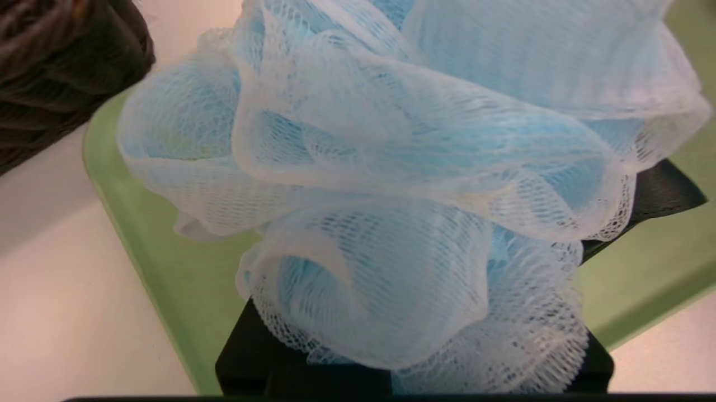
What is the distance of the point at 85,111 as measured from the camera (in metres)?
0.217

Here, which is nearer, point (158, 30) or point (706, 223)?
point (706, 223)

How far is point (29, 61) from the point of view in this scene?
14.0cm

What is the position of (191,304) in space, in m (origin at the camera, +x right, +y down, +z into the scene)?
(-0.099, 0.060, 0.213)

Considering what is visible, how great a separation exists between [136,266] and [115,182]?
5.4 cm

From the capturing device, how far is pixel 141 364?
0.213 m

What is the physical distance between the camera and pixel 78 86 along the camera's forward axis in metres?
0.185

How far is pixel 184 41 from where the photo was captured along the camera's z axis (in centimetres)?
23.3

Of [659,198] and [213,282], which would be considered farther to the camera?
[213,282]

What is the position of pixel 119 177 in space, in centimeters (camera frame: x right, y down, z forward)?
(-14.7, -1.6, 22.2)

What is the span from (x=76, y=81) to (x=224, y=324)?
150 mm

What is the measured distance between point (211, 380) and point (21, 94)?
0.172 m

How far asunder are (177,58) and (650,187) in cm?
28.0

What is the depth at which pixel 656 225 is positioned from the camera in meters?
0.206

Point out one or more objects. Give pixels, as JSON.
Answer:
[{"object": "pouf", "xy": [403, 167]}]

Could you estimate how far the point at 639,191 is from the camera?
0.176 metres

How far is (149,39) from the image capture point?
22.1 centimetres

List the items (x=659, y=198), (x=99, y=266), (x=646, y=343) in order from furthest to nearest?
(x=99, y=266)
(x=646, y=343)
(x=659, y=198)
